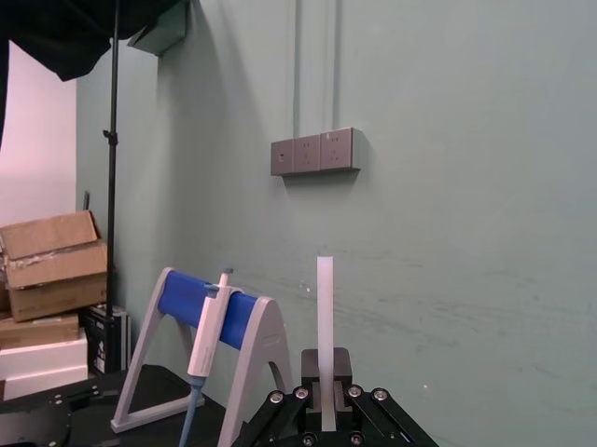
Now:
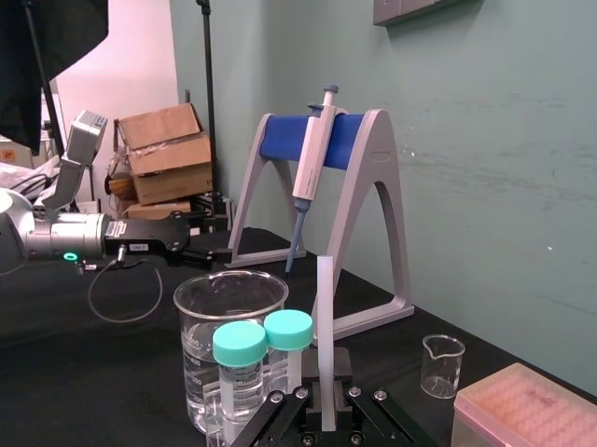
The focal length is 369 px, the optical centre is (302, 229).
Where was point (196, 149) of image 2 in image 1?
[91, 258]
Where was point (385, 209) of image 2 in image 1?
[277, 381]
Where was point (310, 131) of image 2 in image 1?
[206, 312]
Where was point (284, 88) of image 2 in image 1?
[189, 209]
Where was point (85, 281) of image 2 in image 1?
out of view
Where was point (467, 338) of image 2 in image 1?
out of view
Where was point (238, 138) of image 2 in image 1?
[139, 249]
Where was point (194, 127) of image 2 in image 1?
[91, 235]
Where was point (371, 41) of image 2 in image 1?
[270, 185]
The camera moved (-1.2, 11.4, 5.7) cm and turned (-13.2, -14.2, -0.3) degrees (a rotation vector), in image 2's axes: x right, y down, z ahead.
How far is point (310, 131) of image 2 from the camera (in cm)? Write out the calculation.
Match in image 1: (206, 312)
Lens distortion: small
Corrected for the turn = (206, 312) rotated by (13.2, 14.2, 0.3) degrees = (301, 224)
Shift in y = 224 - 131 = 93 px
Pixels from centre = 224 - 229 = -5 px
Depth = (focal length · move down - pixels from centre · move ahead) / shift = (369 · 11.4 - (-5) · 5.7) / 93 = (4206.6 - (-28.5)) / 93 = 4235.1 / 93 = 45.5 cm
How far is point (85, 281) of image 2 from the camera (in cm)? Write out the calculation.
Match in image 1: out of view, so can't triangulate
Estimated depth ≈ 61.0 cm
